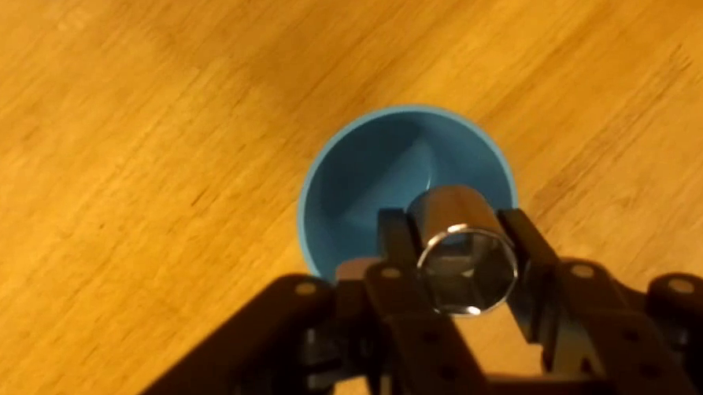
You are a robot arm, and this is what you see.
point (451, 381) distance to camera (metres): 0.087
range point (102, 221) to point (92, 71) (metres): 0.070
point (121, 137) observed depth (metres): 0.268
